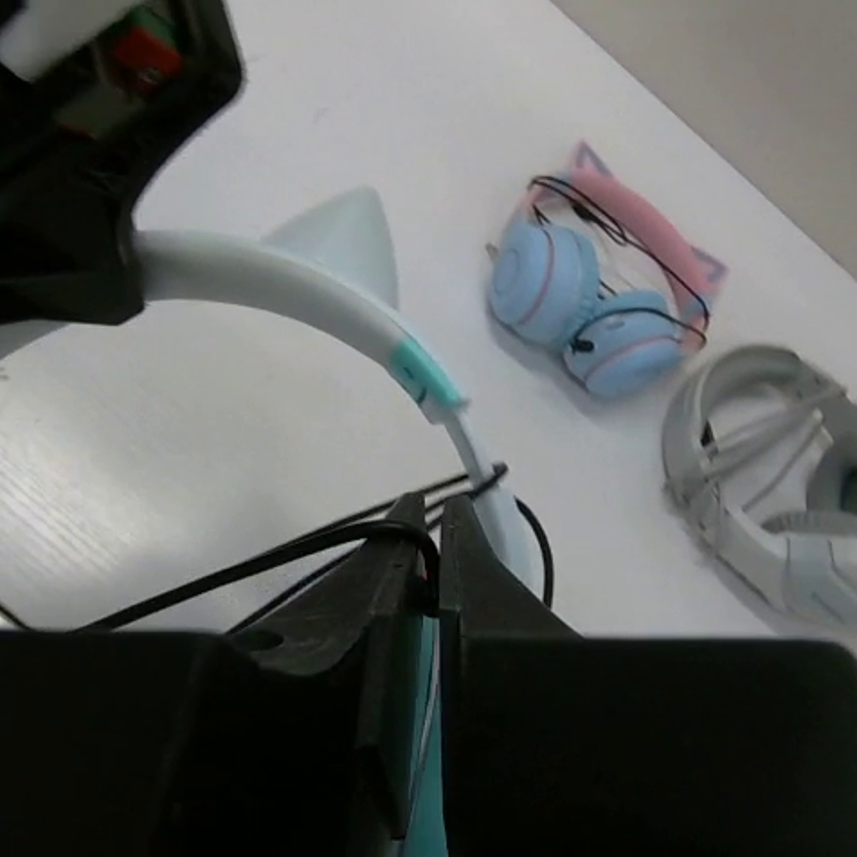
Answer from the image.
Question: Which direction, left or right, aligns the end effector with the headphones at column 836, row 564?
Answer: right

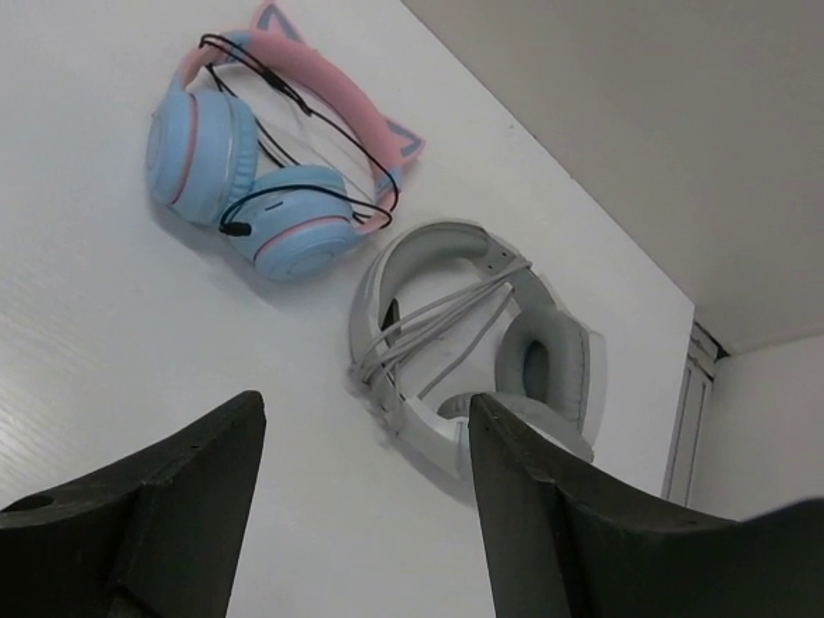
Question: Which direction, left or right, aligns the end effector with the headband at column 271, row 41?
Answer: left

